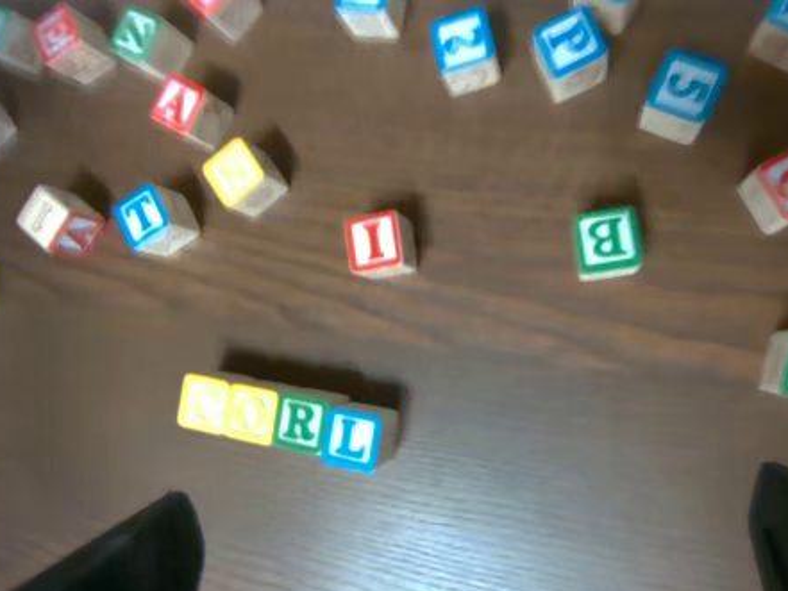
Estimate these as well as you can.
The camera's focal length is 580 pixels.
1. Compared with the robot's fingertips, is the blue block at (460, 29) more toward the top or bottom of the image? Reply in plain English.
The blue block at (460, 29) is nearer the top of the image than the robot's fingertips.
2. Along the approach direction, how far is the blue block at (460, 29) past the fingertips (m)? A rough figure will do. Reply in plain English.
The forward distance from the fingertips along the approach axis to the blue block at (460, 29) is 0.27 m.
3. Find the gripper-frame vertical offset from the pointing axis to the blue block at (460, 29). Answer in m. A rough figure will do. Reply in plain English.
In gripper coordinates, the vertical correction needed to align with the blue block at (460, 29) is 0.08 m up.
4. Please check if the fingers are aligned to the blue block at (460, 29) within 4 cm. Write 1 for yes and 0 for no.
0
